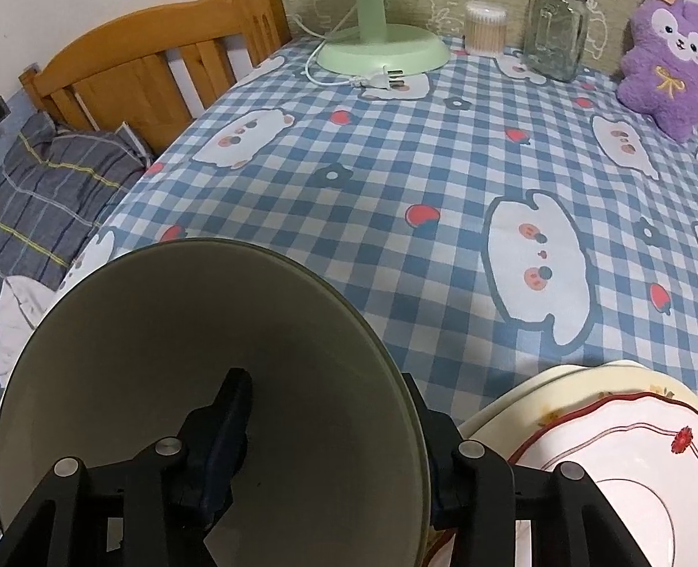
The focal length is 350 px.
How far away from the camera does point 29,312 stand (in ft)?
1.751

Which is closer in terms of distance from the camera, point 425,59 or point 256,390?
point 256,390

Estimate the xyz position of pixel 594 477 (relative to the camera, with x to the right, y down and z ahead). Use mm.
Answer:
(97, 74, 97)

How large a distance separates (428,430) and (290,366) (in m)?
0.041

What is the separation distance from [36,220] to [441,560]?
3.071ft

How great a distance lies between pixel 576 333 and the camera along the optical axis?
172 millimetres

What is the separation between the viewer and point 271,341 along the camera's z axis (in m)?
0.097

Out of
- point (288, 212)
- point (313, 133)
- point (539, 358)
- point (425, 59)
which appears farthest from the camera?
point (425, 59)

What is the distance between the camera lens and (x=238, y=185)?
10.33 inches

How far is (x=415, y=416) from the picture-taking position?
6.3cm

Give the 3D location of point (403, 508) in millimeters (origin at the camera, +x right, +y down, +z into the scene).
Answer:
(11, 43, 58)

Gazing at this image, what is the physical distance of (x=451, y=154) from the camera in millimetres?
261

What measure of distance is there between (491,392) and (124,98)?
3.133 feet

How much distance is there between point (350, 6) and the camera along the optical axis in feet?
1.393

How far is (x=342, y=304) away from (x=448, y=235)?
15.8 cm

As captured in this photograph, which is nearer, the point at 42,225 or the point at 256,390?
the point at 256,390

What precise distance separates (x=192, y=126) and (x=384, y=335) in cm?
31.3

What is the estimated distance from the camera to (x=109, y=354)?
0.323 ft

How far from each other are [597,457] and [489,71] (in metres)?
0.418

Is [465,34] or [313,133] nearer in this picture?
[313,133]

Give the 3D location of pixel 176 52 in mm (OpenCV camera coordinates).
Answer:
(-339, -479, 544)

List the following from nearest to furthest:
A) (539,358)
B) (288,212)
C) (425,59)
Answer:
(539,358)
(288,212)
(425,59)

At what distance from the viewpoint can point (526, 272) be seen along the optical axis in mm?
197
